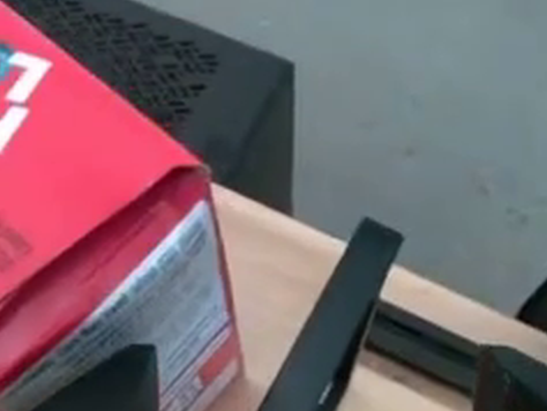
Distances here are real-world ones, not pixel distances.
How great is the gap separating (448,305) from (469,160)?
1.011m

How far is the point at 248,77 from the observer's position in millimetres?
702

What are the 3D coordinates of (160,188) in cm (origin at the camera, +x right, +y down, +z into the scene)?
(-1.4, -0.2, 9.3)

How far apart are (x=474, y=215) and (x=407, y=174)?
0.134 meters

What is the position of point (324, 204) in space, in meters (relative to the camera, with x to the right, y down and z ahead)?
(0.085, 0.000, 1.279)

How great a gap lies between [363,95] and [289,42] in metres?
0.179

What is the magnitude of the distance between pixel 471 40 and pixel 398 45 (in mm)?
140

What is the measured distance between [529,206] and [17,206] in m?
1.285

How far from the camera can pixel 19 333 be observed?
0.085 meters

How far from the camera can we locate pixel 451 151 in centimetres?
133.0

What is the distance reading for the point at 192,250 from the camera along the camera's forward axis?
0.105 m

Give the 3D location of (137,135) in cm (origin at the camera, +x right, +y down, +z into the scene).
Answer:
(-1.7, -0.9, 9.4)

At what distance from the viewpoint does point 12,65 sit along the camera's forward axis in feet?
0.321

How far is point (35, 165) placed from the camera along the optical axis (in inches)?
3.55

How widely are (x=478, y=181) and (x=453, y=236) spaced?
4.66 inches

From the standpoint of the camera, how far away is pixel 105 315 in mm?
93

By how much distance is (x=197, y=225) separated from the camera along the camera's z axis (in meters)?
0.100

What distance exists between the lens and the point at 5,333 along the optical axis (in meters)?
0.084
